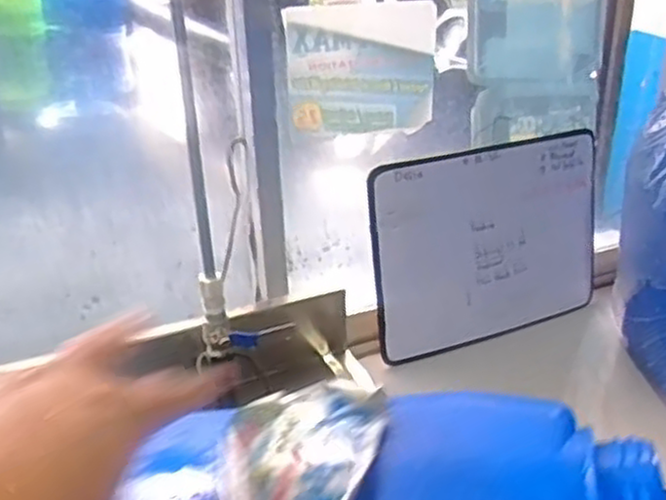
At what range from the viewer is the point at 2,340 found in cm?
94.1

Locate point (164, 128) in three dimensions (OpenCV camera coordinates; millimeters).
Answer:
(-561, -411, 2662)

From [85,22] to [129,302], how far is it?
1772 mm

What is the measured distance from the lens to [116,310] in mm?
984

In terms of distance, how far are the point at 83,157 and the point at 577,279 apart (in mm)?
743

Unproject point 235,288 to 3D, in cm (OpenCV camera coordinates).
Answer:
(-12.9, 5.5, 105.1)

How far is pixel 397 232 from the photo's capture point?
1.020 meters

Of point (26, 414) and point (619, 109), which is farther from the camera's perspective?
point (619, 109)

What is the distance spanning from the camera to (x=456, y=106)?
1.036m

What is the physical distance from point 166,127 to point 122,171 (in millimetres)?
1800

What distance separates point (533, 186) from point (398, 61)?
295 millimetres

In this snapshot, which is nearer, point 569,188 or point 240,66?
point 240,66

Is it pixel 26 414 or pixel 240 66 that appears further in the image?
pixel 240 66

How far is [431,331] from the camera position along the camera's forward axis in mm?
1073

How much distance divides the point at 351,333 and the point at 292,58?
39.7 cm

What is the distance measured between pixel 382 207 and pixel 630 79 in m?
0.630

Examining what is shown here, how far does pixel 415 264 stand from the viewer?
41.17 inches

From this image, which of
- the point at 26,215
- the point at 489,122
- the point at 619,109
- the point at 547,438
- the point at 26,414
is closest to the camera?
the point at 26,414

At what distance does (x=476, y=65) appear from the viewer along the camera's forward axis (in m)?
1.009

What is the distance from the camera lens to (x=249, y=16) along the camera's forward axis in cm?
86.0

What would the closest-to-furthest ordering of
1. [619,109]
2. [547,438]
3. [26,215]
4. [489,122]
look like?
[547,438], [26,215], [489,122], [619,109]

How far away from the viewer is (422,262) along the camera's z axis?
1.051 metres

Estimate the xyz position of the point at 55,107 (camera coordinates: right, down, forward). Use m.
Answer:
(-0.768, -0.397, 2.245)
